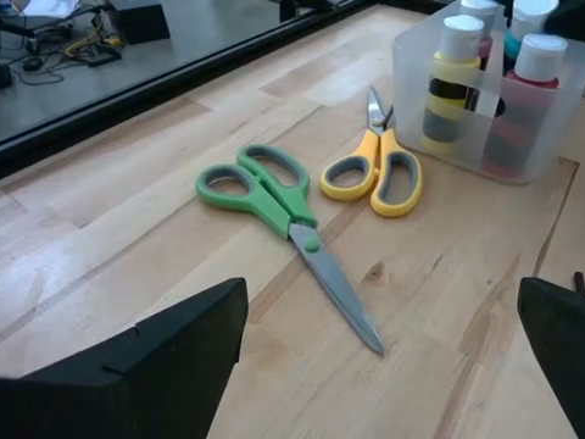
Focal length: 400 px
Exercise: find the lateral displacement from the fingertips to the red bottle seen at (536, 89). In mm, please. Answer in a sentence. Measured left/right from the fingertips, the red bottle seen at (536, 89) sits 110 mm to the right.
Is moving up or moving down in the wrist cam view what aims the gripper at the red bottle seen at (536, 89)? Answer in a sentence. Pointing the TCP at the red bottle seen at (536, 89) means moving it in the image up.
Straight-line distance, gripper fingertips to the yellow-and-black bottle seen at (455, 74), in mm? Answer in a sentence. Distance from the claw tips to the yellow-and-black bottle seen at (455, 74) is estimated at 220 mm.
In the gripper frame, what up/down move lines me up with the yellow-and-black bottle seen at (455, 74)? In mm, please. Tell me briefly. Shift 59 mm up.
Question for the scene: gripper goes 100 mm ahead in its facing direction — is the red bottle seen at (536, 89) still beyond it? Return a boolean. true
